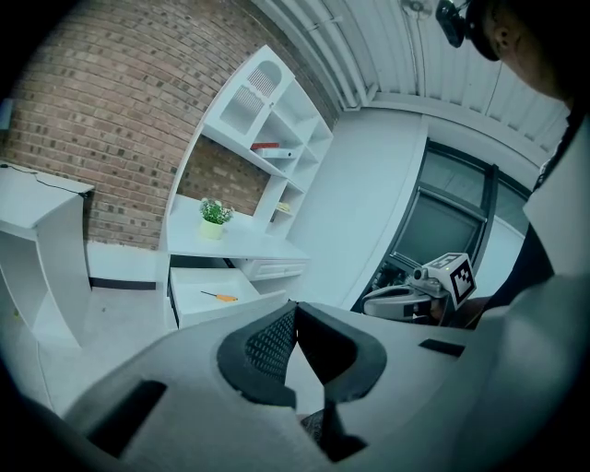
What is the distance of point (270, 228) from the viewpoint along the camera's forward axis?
55.53 inches

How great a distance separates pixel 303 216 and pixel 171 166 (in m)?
1.324

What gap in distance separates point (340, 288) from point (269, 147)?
1358 millimetres

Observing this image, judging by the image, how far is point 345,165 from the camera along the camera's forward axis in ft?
4.677

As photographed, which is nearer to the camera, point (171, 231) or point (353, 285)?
point (171, 231)

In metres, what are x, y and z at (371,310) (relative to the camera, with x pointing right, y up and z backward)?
(0.115, -0.116, -0.178)

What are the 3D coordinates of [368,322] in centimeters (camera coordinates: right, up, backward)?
(4.0, -4.8, -6.3)

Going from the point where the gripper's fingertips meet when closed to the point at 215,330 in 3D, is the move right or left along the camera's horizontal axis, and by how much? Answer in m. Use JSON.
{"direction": "left", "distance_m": 0.048}

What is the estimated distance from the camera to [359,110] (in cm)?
140.5

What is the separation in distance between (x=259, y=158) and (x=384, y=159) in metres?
1.236

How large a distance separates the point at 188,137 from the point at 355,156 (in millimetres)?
1560

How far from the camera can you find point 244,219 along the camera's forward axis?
118.3 centimetres

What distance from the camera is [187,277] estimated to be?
51.4 cm

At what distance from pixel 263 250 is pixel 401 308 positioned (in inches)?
29.17

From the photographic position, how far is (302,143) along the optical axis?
1036mm

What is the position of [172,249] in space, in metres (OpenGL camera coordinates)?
(-0.421, -0.057, -0.390)

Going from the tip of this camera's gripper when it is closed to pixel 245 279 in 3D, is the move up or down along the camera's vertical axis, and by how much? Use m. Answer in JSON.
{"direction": "down", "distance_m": 0.187}

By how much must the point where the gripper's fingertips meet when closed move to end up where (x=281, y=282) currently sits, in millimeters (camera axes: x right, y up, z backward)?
(-138, -435, -1208)

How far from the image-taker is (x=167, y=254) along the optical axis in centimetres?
38.3

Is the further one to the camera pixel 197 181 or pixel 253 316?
pixel 197 181

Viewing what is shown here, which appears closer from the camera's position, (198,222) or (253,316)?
(253,316)

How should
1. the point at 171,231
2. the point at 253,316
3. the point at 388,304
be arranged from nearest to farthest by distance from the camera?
the point at 253,316 < the point at 388,304 < the point at 171,231

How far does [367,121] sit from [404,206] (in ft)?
3.859

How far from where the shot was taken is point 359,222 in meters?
1.268

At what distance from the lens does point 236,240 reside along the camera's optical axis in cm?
76.8

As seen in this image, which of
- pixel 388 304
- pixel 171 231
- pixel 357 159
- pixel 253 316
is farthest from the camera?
pixel 357 159

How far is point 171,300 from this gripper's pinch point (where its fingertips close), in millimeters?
567
